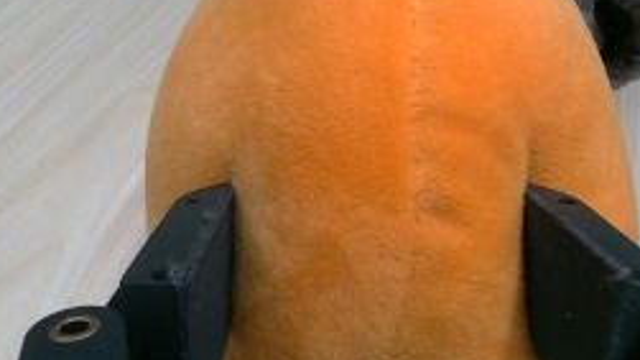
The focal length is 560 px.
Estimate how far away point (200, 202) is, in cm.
8.7
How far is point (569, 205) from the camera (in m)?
0.085
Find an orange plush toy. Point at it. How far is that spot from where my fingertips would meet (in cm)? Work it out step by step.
Where the fingertips would meet: pixel (370, 225), depth ≈ 11.4 cm
Orange plush toy: pixel (386, 90), depth ≈ 8.1 cm
Ahead = object depth - fingertip depth = 8.1 - 11.4 = -3.3 cm
Right of the fingertips ≈ 0.0 cm
Down from the fingertips ≈ -2.2 cm
Total distance = √(ahead² + right² + down²) = √((-3.3)² + 0.0² + (-2.2)²) = 4.0 cm
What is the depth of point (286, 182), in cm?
8.5
